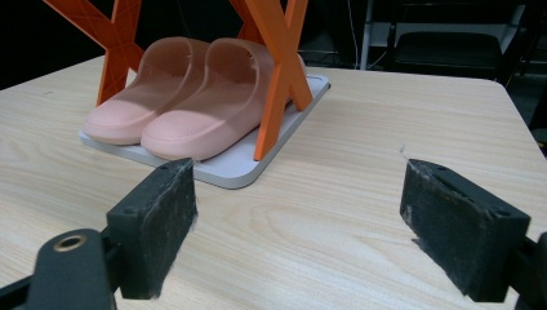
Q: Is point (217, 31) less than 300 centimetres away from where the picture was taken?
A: Yes
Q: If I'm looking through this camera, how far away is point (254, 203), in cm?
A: 23.4 centimetres
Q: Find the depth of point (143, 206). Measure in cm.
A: 6.6 centimetres
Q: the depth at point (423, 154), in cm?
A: 27.2 centimetres
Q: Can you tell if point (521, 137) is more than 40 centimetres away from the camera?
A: No
